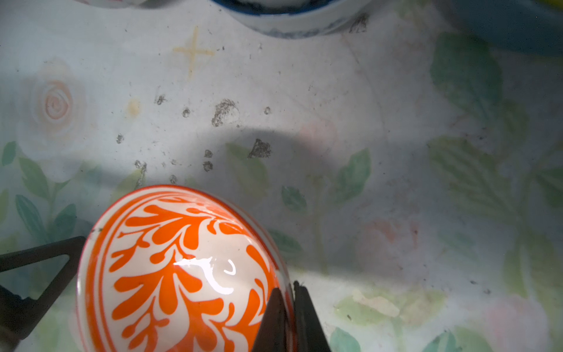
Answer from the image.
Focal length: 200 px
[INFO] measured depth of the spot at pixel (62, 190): 18 centimetres
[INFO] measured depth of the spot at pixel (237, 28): 14 centimetres
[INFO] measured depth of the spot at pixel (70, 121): 17 centimetres
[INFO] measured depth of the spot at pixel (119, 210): 10 centimetres
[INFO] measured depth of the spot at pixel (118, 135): 16 centimetres
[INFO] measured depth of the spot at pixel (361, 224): 13 centimetres
